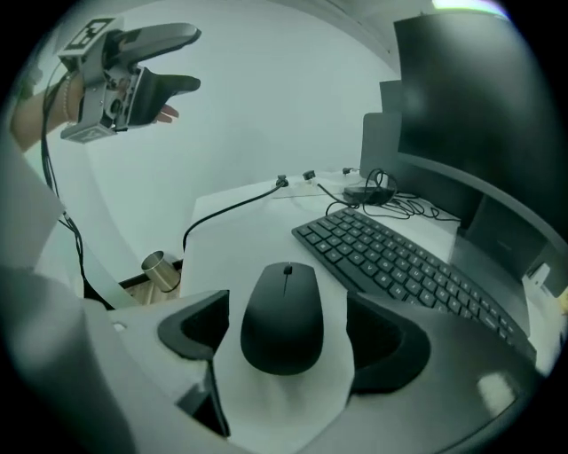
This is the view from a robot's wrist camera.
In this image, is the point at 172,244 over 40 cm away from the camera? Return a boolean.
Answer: True
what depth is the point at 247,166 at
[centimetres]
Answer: 100.0
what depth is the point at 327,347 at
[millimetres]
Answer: 84
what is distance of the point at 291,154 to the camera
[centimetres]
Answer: 113.9
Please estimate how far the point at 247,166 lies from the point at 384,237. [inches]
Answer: 42.2
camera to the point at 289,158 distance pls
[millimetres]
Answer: 1147
